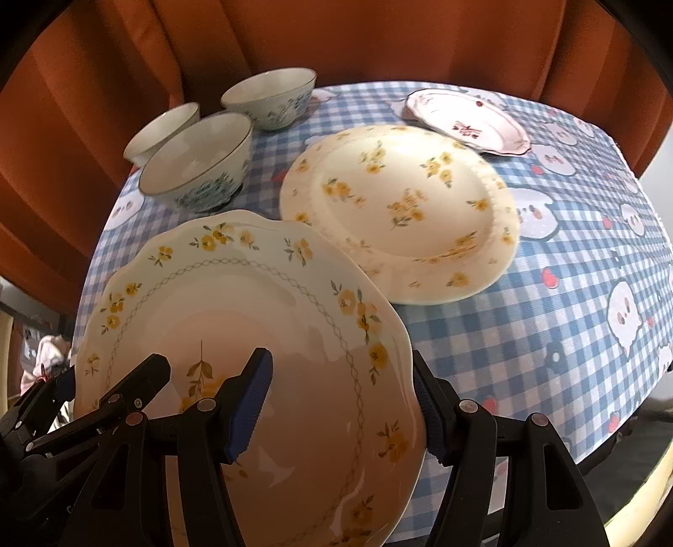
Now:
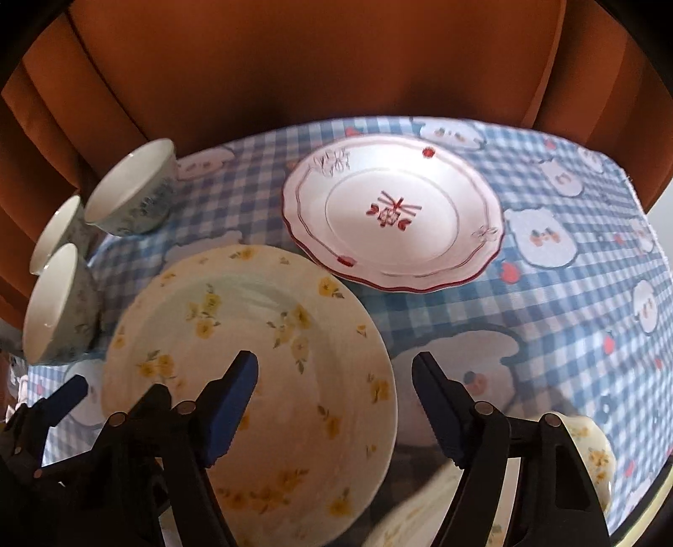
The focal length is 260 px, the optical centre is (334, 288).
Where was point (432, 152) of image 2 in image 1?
[481, 104]
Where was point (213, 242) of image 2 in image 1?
hidden
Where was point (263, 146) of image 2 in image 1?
[357, 91]
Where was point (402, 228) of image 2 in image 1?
[474, 138]
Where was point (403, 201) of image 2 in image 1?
[470, 127]
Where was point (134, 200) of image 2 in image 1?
[295, 93]
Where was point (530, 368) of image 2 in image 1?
[561, 214]
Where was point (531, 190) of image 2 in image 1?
[541, 136]
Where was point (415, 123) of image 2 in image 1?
[461, 90]
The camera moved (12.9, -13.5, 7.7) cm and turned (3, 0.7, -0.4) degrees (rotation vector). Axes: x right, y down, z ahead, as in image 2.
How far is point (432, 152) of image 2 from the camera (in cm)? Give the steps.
Match in image 1: (481, 104)
Lens distortion: too large to triangulate
Depth by eye: about 21.2 cm
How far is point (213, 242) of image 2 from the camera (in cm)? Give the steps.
Match in image 1: hidden, so can't triangulate
Depth by eye: about 21.6 cm
